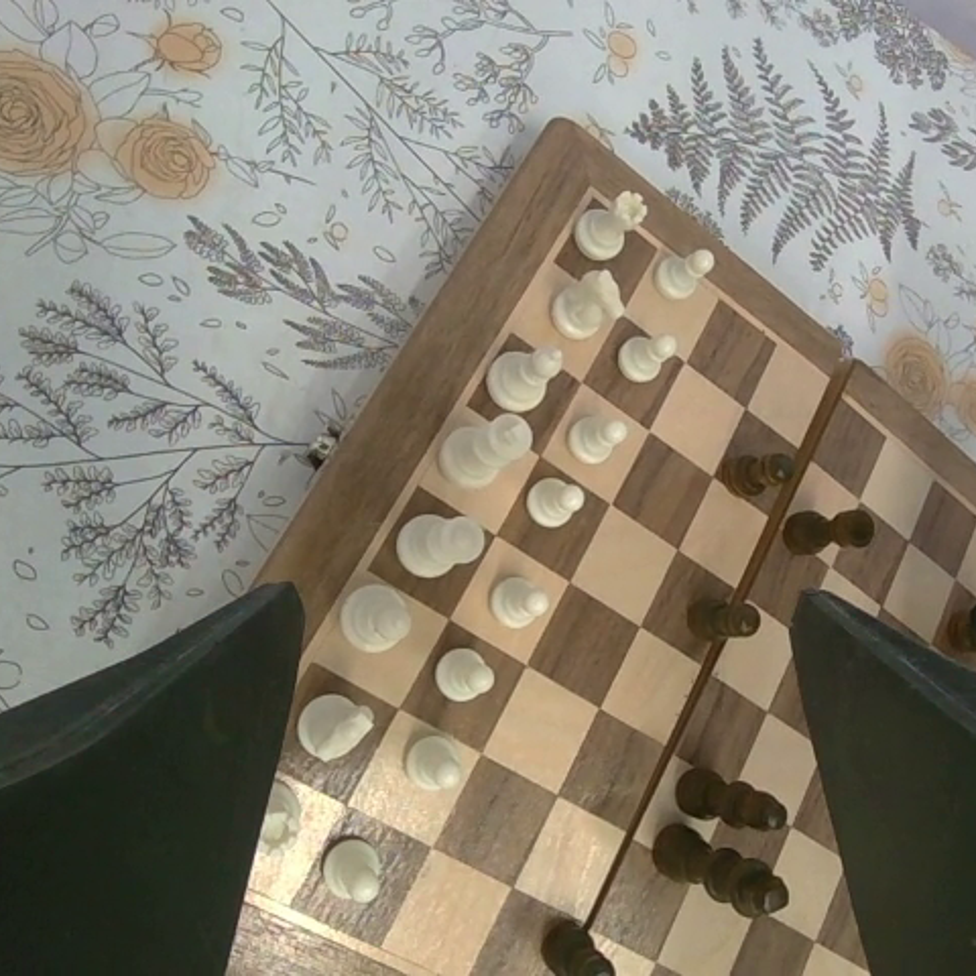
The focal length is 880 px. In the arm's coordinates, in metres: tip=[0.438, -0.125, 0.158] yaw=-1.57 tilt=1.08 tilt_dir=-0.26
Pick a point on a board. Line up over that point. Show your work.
Board: at (503, 848)
Where the gripper would land: (398, 613)
Gap right in the image ~ 0.042 m
Gap up in the image ~ -0.072 m
Image right, in the arm's axes = (cos(yaw), sin(yaw)) = (cos(-1.57), sin(-1.57)) = (0.001, -1.000)
Image up, in the arm's axes = (-sin(yaw), cos(yaw)) = (1.000, 0.001)
Move = gap right * image right + gap up * image up = 0.042 * (0.001, -1.000) + (-0.072) * (1.000, 0.001) = (-0.072, -0.042) m
Target = tip + move = (0.438, -0.125) + (-0.072, -0.042) = (0.366, -0.167) m
Distance to move = sqrt((-0.072)**2 + (-0.042)**2) = 0.083 m
Lined up before moving (within 0.02 m)? 0.083 >= 0.02, so no
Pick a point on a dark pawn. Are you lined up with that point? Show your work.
Dark pawn: at (712, 798)
Where the gripper would land: (398, 613)
Gap right in the image ~ 0.108 m
Gap up in the image ~ -0.059 m
Image right, in the arm's axes = (cos(yaw), sin(yaw)) = (cos(-1.57), sin(-1.57)) = (0.001, -1.000)
Image up, in the arm's axes = (-sin(yaw), cos(yaw)) = (1.000, 0.001)
Move = gap right * image right + gap up * image up = 0.108 * (0.001, -1.000) + (-0.059) * (1.000, 0.001) = (-0.059, -0.108) m
Target = tip + move = (0.438, -0.125) + (-0.059, -0.108) = (0.379, -0.233) m
Distance to move = sqrt((-0.059)**2 + (-0.108)**2) = 0.123 m
Lined up (within 0.02 m)? 0.123 >= 0.02, so no
